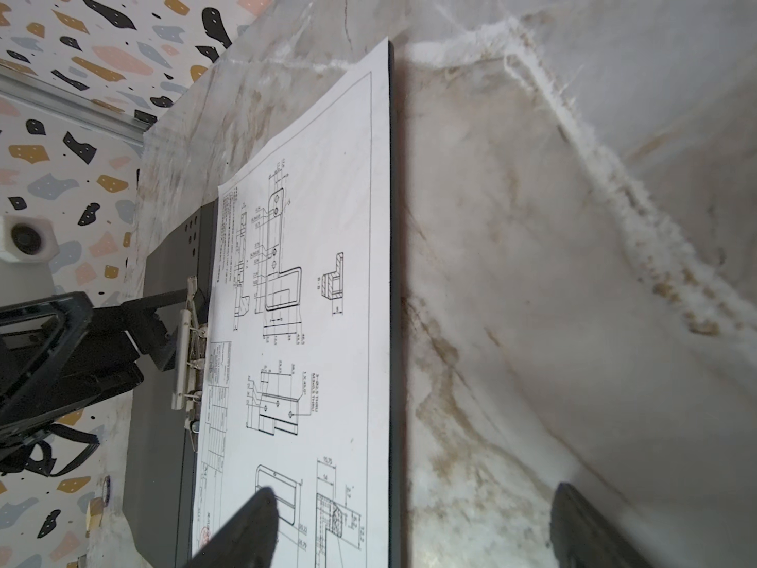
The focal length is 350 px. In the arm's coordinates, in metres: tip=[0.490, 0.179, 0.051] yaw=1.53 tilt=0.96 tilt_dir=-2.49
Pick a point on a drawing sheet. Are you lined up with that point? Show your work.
Drawing sheet: at (294, 415)
Where the gripper would land, going straight down: (469, 481)
Error right in the picture ≈ -0.108 m
Error up in the picture ≈ 0.015 m
Picture right, in the arm's axes = (cos(yaw), sin(yaw)) = (cos(1.53), sin(1.53)) = (0.041, 0.999)
Picture up, in the arm's axes = (-sin(yaw), cos(yaw)) = (-0.999, 0.041)
Move = error right × picture right + error up × picture up = -0.108 × (0.041, 0.999) + 0.015 × (-0.999, 0.041) = (-0.019, -0.107) m
Goal = tip + move = (0.490, 0.179) + (-0.019, -0.107) = (0.471, 0.072) m
Distance to move = √((-0.019)² + (-0.107)²) = 0.109 m
Lined up (within 0.02 m)? 0.109 ≥ 0.02, so no
